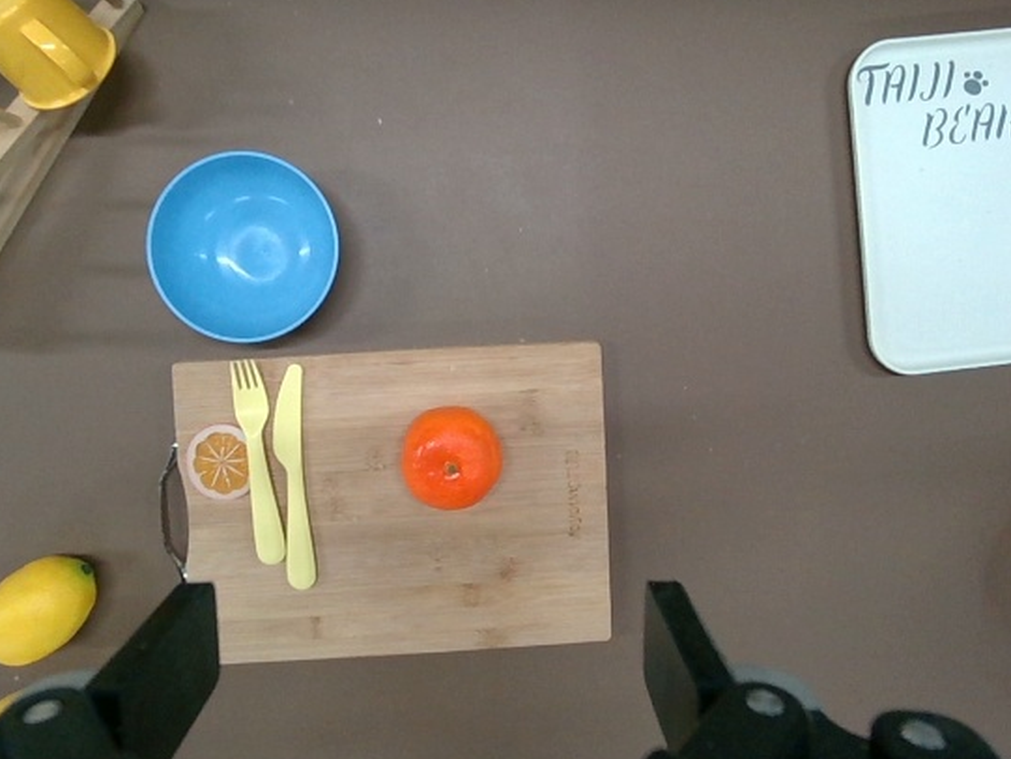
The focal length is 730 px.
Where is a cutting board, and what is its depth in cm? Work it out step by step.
Pixel: (507, 569)
Edge pixels: (187, 514), (605, 490)
Apparent size = √((605 − 187)² + (514 − 490)²) = 419 px
True size ≈ 32.4 cm
Distance = focal length × true size / apparent size = 730 × 32.4 / 419 = 56.4 cm
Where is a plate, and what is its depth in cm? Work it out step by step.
Pixel: (242, 245)
Edge pixels: (148, 246), (339, 246)
Apparent size = 339 − 148 = 191 px
True size ≈ 13.6 cm
Distance = focal length × true size / apparent size = 730 × 13.6 / 191 = 52.0 cm
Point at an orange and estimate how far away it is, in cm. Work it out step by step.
Pixel: (449, 447)
Edge pixels: (452, 406), (452, 509)
Apparent size = 509 − 406 = 103 px
True size ≈ 7.3 cm
Distance = focal length × true size / apparent size = 730 × 7.3 / 103 = 51.7 cm
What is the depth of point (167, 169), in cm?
56.1
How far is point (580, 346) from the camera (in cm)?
56.4
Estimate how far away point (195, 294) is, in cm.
53.6
